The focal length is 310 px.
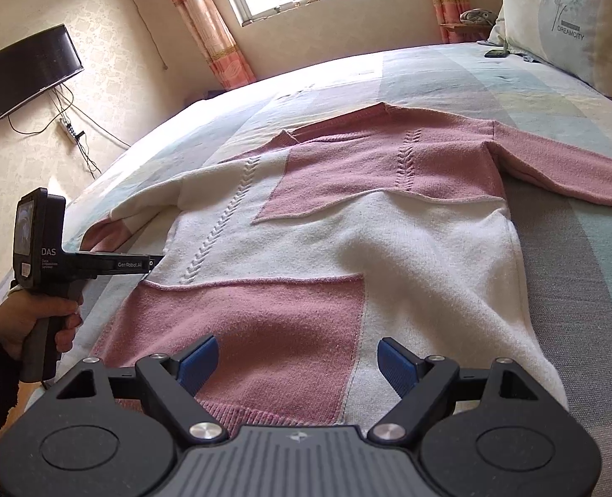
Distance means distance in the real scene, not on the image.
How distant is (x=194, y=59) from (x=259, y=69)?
0.604 metres

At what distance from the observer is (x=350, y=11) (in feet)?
6.150

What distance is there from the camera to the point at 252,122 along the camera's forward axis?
2.388 feet

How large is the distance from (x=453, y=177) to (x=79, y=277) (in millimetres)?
387

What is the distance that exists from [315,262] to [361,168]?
6.35 inches

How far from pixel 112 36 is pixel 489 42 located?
99.31 inches

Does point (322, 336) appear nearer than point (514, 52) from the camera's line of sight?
Yes

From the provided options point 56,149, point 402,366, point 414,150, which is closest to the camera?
point 402,366

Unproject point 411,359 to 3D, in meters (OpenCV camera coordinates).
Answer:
(0.038, 0.039, 0.101)

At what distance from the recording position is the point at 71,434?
41 mm

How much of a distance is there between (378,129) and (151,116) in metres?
2.327

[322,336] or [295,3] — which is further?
[295,3]

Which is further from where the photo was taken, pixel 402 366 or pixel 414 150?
pixel 414 150

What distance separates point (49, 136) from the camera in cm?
131.1

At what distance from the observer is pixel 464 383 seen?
0.079m

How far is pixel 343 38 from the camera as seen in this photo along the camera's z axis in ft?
6.664

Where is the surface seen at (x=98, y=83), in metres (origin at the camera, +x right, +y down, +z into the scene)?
(-1.450, -1.206, 1.616)

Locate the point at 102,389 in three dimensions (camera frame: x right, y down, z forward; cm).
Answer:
(-5.3, 3.6, 6.2)

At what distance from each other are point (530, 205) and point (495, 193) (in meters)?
0.040

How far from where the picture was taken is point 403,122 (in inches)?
16.96

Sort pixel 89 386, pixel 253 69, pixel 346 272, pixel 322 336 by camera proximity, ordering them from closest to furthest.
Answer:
pixel 89 386 < pixel 322 336 < pixel 346 272 < pixel 253 69

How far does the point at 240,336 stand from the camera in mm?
233

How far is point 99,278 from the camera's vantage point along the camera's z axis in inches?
16.32
